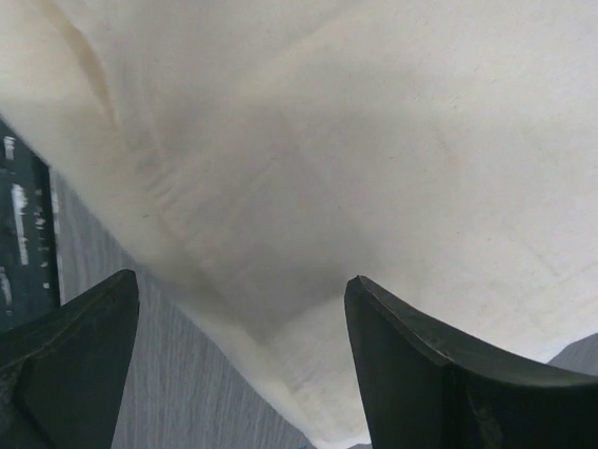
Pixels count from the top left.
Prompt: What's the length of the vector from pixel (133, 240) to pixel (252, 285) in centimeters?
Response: 5.9 centimeters

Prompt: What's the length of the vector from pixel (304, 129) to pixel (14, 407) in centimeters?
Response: 15.0 centimeters

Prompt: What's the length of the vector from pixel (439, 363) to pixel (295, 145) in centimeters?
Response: 13.0 centimeters

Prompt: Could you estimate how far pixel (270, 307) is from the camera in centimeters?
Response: 22.5 centimeters

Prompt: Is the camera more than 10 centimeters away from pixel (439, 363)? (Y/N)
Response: N

